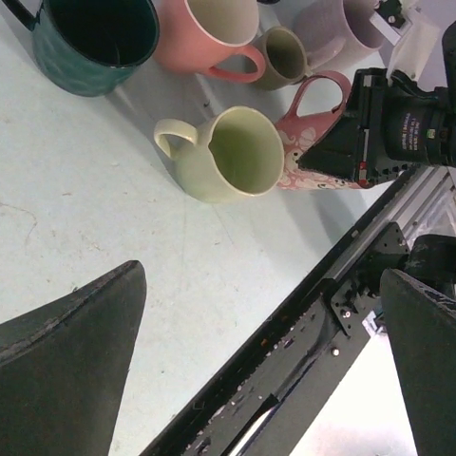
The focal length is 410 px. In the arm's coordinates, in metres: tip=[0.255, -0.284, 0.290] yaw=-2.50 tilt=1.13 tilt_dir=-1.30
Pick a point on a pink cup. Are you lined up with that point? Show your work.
Pink cup: pixel (194, 19)
Spot straight below the gripper: (77, 280)
Offset right in the picture ~ 0.059 m
Offset up in the picture ~ 0.222 m
Picture right, in the arm's axes = (cos(yaw), sin(yaw)) = (cos(-2.50), sin(-2.50)) = (-0.801, -0.598)
Picture up, in the arm's axes = (-sin(yaw), cos(yaw)) = (0.598, -0.801)
Move = offset right * picture right + offset up * picture up = 0.059 * (-0.801, -0.598) + 0.222 * (0.598, -0.801) = (0.085, -0.213) m
Goal = tip + move = (0.255, -0.284) + (0.085, -0.213) = (0.340, -0.497) m
Length of the move = sqrt(0.085**2 + (-0.213)**2) = 0.229 m
Lined up (within 0.02 m)? 0.229 >= 0.02, so no
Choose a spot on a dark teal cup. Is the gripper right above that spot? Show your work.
Dark teal cup: pixel (96, 35)
Spot straight below the gripper: (77, 280)
Offset right in the picture ~ 0.003 m
Offset up in the picture ~ 0.233 m
Picture right, in the arm's axes = (cos(yaw), sin(yaw)) = (cos(-2.50), sin(-2.50)) = (-0.801, -0.598)
Picture up, in the arm's axes = (-sin(yaw), cos(yaw)) = (0.598, -0.801)
Move = offset right * picture right + offset up * picture up = 0.003 * (-0.801, -0.598) + 0.233 * (0.598, -0.801) = (0.137, -0.188) m
Goal = tip + move = (0.255, -0.284) + (0.137, -0.188) = (0.392, -0.472) m
Length of the move = sqrt(0.137**2 + (-0.188)**2) = 0.233 m
Lined up (within 0.02 m)? 0.233 >= 0.02, so no
